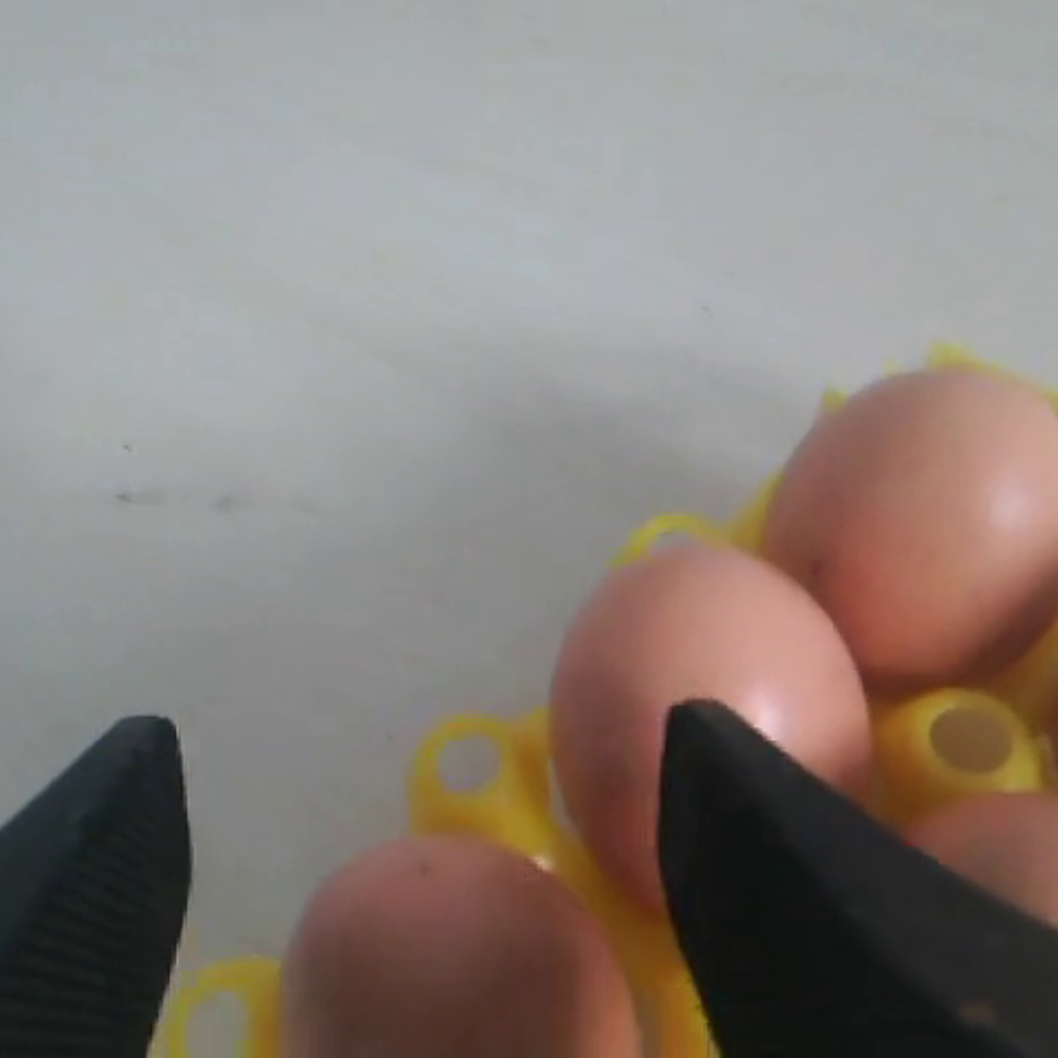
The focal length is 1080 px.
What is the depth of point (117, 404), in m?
0.300
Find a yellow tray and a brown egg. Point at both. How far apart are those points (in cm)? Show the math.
Yellow tray: pixel (999, 715), depth ≈ 14.6 cm
Brown egg: pixel (441, 946), depth ≈ 12.2 cm
Gap across the image ≈ 7.8 cm
Depth gap = 14.6 − 12.2 = 2.4 cm
Straight-line distance = √(gap across the image² + depth gap²) = √(7.8² + 2.4²) = 8.2 cm
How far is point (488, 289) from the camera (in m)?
0.298
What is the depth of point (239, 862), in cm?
21.0
